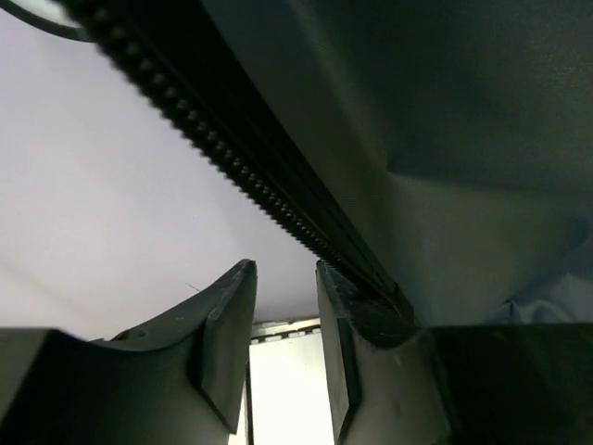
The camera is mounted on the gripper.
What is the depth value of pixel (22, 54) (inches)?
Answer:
Close to 7 in.
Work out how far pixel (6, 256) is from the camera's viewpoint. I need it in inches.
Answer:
Estimated at 12 in.
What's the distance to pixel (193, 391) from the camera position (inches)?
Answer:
3 in or so.
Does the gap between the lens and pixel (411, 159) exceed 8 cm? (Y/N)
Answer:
Y
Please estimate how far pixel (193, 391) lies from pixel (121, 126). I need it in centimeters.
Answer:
Straight line: 17 cm.
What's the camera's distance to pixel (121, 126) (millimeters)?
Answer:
I'd estimate 199 mm.
